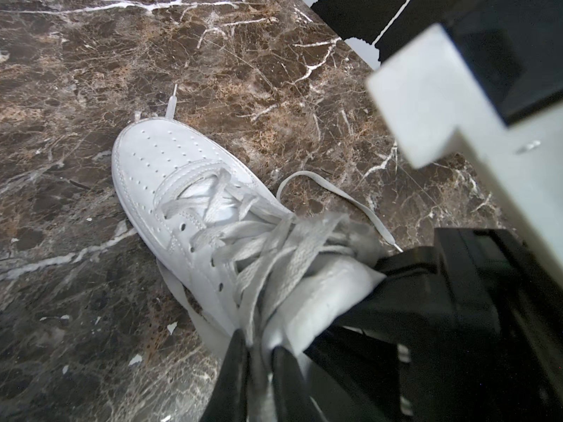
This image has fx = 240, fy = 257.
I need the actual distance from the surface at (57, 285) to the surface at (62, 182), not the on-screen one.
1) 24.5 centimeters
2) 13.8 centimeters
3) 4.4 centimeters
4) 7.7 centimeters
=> 4
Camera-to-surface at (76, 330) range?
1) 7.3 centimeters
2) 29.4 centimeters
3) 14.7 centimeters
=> 3
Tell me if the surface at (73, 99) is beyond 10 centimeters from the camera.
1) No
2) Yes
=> 2
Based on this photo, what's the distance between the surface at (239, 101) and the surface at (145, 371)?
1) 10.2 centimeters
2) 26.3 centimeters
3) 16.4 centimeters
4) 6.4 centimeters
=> 2
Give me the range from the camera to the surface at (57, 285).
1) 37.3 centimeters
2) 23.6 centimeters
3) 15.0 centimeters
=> 3
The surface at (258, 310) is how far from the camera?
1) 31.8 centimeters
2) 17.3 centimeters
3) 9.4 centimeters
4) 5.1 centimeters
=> 3
